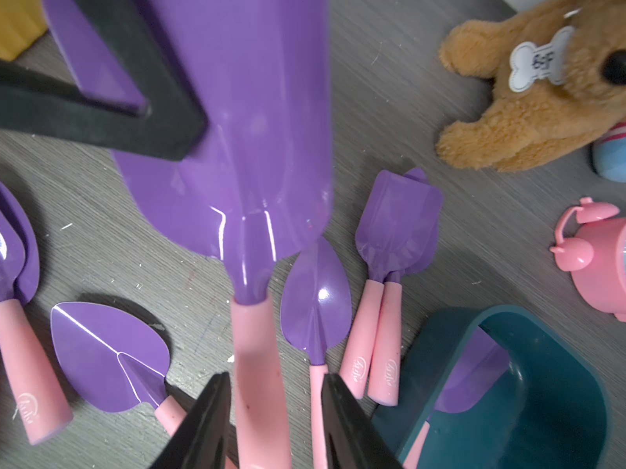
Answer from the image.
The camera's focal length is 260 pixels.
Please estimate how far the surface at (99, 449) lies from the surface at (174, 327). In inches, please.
4.3
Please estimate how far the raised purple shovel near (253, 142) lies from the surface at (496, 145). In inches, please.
11.3
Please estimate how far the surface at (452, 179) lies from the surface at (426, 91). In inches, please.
3.9
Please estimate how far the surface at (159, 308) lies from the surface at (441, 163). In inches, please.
12.9
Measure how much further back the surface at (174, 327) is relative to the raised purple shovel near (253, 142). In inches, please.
5.6
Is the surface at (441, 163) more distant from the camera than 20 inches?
no
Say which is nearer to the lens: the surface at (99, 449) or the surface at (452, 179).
surface at (99, 449)
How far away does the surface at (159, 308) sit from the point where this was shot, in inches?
8.7
